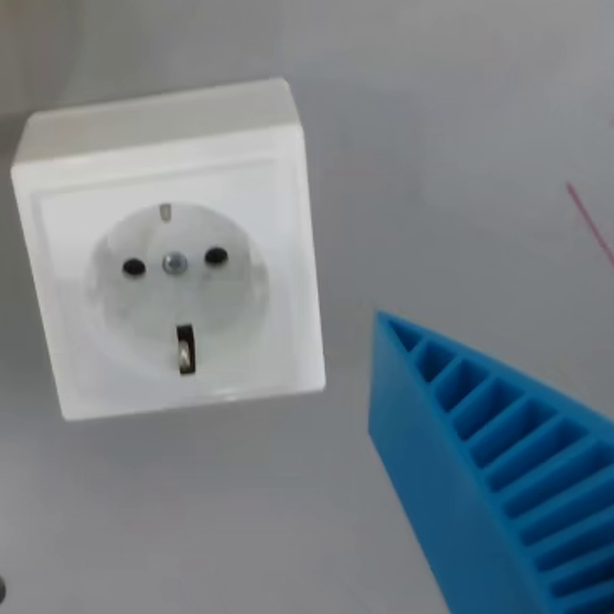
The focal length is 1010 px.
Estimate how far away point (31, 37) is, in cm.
24.5
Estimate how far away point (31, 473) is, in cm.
29.6
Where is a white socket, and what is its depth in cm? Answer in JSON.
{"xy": [167, 206], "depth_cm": 21.9}
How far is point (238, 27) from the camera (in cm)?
24.3
